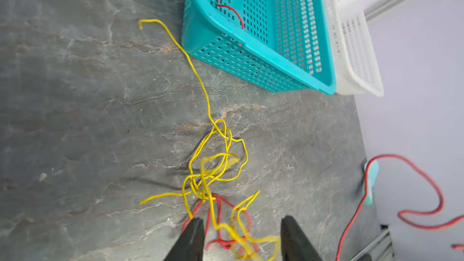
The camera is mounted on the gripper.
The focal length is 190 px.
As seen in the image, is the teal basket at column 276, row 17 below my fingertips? Nope.
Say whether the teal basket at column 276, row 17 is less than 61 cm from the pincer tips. Yep.
